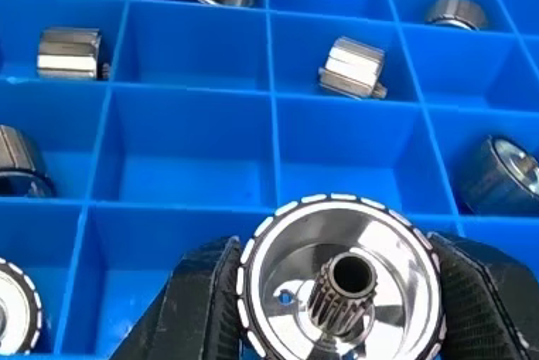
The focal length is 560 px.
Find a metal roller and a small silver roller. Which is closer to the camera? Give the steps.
Metal roller: at (338, 287), depth ≈ 8.5 cm
Small silver roller: at (454, 12), depth ≈ 22.9 cm
Depths: 8.5 < 22.9
Answer: metal roller
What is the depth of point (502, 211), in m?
0.181
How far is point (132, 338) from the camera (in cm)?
7.1
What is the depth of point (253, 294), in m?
0.088
